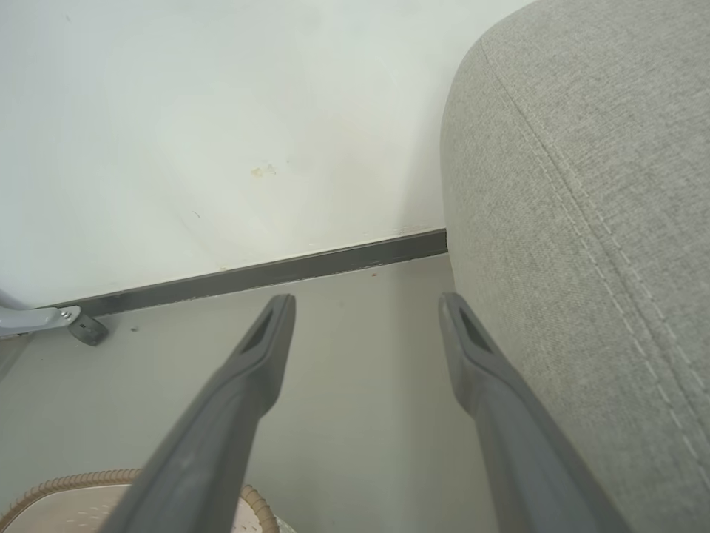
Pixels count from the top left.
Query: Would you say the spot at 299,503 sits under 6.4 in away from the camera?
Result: Nope
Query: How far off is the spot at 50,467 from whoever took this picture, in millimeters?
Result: 519
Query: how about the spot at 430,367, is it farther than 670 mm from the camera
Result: Nope
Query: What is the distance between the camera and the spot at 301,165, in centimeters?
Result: 47.7
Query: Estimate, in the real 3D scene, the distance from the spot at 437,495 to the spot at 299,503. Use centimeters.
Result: 15.3
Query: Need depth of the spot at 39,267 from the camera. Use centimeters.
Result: 65.3
